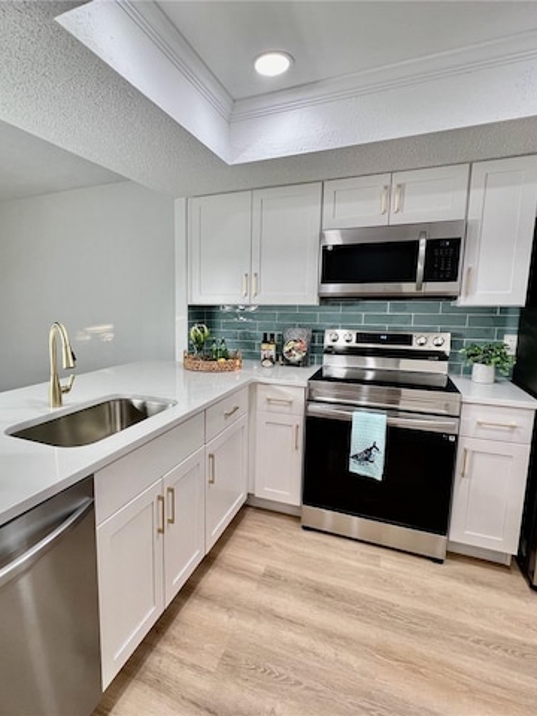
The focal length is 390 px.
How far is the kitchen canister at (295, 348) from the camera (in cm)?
265.1
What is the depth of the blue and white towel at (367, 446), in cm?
207.2
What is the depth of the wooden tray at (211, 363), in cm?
252.5
